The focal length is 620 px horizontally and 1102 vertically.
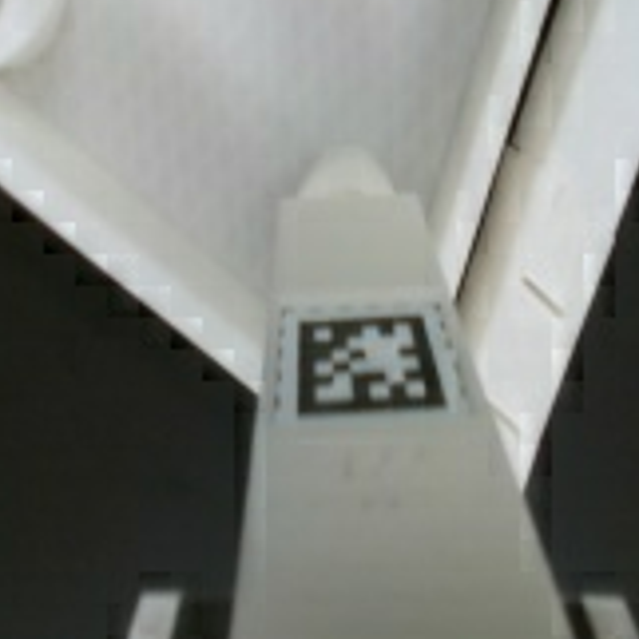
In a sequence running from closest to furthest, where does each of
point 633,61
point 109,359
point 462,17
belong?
point 633,61, point 462,17, point 109,359

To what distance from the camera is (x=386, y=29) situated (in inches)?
6.73

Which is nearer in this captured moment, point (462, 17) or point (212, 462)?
point (462, 17)

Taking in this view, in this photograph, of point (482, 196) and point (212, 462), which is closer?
point (482, 196)

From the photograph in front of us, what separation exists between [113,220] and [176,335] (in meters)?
0.03

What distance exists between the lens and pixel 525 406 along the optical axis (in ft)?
0.52

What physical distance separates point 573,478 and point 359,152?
3.38 inches

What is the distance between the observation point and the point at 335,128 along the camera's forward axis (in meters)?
0.17

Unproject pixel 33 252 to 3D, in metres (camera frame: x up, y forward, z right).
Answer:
(0.011, 0.186, -0.083)

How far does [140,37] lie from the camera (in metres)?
0.17

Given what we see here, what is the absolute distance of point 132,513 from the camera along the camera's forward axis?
197 millimetres

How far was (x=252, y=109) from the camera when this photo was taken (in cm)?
17.6

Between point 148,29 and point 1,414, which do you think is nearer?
point 148,29

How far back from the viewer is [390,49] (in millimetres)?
172

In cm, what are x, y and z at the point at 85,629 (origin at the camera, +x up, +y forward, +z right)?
(-5.6, 20.3, -7.5)

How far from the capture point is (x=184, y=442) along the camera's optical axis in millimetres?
193

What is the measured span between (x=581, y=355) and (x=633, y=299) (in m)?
0.02

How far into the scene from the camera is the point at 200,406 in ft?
0.63

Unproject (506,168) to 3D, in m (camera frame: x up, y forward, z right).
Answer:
(0.023, 0.165, 0.049)

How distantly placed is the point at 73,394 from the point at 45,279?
2.1cm

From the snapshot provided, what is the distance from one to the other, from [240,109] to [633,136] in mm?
101

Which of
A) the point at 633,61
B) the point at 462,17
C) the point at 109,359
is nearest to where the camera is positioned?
the point at 633,61

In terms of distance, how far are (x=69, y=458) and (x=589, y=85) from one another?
158 mm
